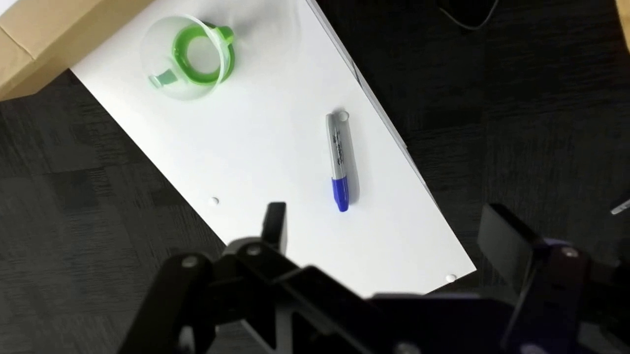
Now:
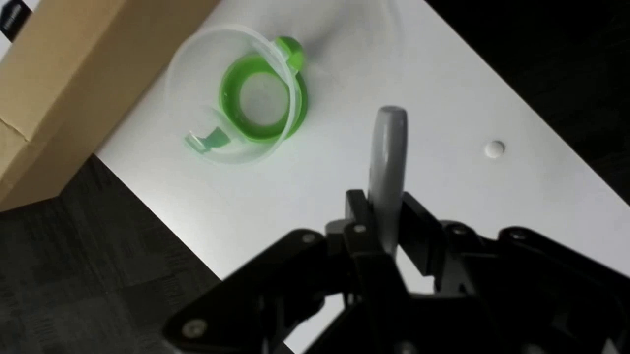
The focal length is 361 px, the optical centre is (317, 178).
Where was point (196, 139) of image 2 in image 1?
[155, 79]
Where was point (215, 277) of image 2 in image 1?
[146, 175]
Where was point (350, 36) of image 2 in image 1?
[267, 26]
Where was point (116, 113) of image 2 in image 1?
[93, 44]
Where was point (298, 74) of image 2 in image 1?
[230, 45]
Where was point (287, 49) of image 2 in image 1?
[222, 36]
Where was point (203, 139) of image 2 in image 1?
[158, 77]
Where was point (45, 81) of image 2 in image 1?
[52, 22]
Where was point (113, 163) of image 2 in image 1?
[84, 77]
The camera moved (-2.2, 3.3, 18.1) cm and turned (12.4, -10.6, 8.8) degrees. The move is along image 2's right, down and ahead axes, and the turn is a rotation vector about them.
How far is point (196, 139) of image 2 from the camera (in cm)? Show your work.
Same point in image 1: (155, 79)
Lens distortion: small
Without the rotation = (155, 79) rotated by (-12.4, 10.6, -8.8) degrees = (227, 181)
Parallax in y = 181 - 139 = 42 px
Pixels from centre = 181 - 178 = 3 px
Depth = (focal length · move down - pixels from centre · move ahead) / parallax = (361 · 3.3 - 3 · 18.1) / 42 = (1191.3 - 54.3) / 42 = 1137 / 42 = 27.1 cm
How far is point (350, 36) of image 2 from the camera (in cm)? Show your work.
Same point in image 1: (267, 26)
Lens distortion: small
Without the rotation = (267, 26) rotated by (-12.4, 10.6, -8.8) degrees = (320, 116)
Parallax in y = 116 - 36 = 80 px
Pixels from centre = 116 - 178 = -62 px
Depth = (focal length · move down - pixels from centre · move ahead) / parallax = (361 · 3.3 - (-62) · 18.1) / 80 = (1191.3 - (-1122.2)) / 80 = 2313.5 / 80 = 28.9 cm
